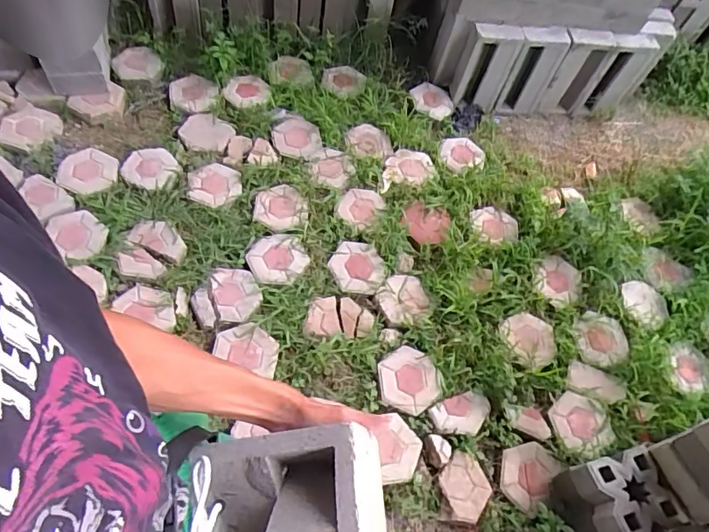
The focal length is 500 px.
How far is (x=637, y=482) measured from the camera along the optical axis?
1.298 meters

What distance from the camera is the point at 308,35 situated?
1975 mm

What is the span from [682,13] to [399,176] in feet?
4.872

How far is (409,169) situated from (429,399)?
870 millimetres

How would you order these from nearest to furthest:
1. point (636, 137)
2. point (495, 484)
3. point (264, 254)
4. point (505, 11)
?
point (495, 484)
point (264, 254)
point (505, 11)
point (636, 137)

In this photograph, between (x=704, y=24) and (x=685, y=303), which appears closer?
(x=685, y=303)

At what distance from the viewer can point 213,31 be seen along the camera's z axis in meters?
1.818

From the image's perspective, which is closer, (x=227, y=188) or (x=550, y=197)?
(x=227, y=188)

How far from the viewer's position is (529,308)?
168.5 centimetres

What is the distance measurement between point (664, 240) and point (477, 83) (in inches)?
38.42

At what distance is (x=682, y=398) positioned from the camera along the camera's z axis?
5.080 ft

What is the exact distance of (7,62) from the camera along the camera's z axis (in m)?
1.734

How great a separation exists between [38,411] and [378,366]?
1.339 m

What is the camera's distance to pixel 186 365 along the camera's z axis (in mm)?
493

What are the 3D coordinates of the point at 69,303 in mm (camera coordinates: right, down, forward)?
(-184, 24, 320)

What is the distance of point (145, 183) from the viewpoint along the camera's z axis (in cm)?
172.8

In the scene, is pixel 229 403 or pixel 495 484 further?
pixel 495 484

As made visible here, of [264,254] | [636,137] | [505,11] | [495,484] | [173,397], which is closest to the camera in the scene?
[173,397]

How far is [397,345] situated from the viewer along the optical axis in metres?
1.579

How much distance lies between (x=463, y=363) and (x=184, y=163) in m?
1.184

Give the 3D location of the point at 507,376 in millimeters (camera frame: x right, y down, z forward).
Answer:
(469, 340, 1523)

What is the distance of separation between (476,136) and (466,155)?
158 millimetres

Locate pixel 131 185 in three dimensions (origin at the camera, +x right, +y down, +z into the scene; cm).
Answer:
(-76.6, -27.8, 170.5)
